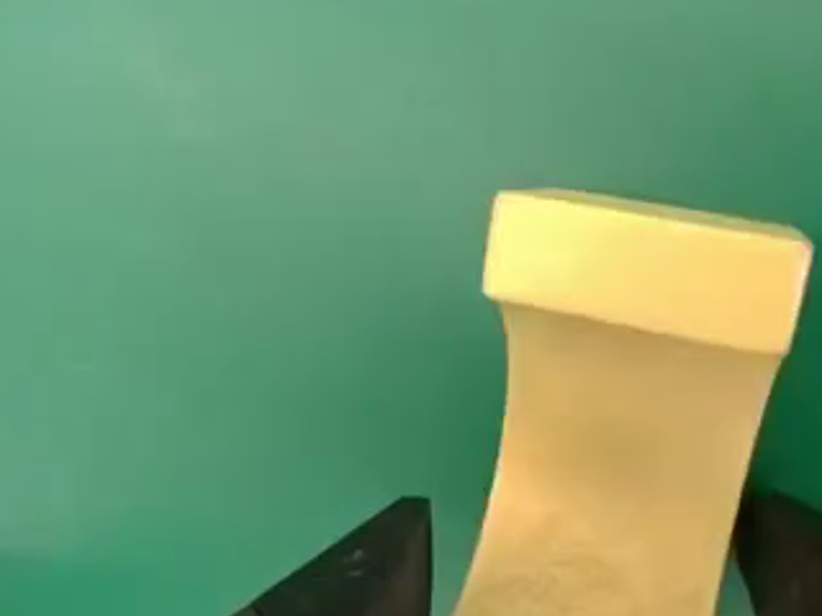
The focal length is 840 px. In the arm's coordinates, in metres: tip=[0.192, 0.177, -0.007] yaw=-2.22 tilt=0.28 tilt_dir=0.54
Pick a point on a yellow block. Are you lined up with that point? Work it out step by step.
Yellow block: pixel (612, 494)
Spot straight below the gripper: (587, 537)
Error right in the picture ≈ 0.005 m
Error up in the picture ≈ 0.013 m
Picture right, in the arm's axes = (cos(yaw), sin(yaw)) = (cos(-2.22), sin(-2.22)) = (-0.605, -0.797)
Picture up, in the arm's axes = (-sin(yaw), cos(yaw)) = (0.797, -0.605)
Move = error right * picture right + error up * picture up = 0.005 * (-0.605, -0.797) + 0.013 * (0.797, -0.605) = (0.007, -0.012) m
New position = tip + move = (0.192, 0.177) + (0.007, -0.012) = (0.199, 0.165) m
Length of the move = sqrt(0.007^2 + (-0.012)^2) = 0.014 m
Lined up (within 0.02 m)? 0.014 < 0.02, so yes
